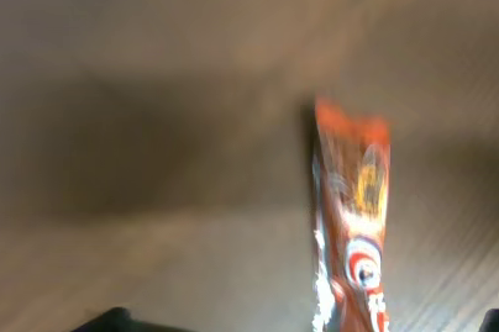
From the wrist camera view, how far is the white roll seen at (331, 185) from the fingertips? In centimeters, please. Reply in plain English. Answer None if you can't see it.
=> None
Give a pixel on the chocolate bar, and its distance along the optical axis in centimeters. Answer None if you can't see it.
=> (356, 263), 25.2 cm
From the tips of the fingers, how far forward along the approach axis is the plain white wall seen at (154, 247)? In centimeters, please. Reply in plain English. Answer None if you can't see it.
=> None
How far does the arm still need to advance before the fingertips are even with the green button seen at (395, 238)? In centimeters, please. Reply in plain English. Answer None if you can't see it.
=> None
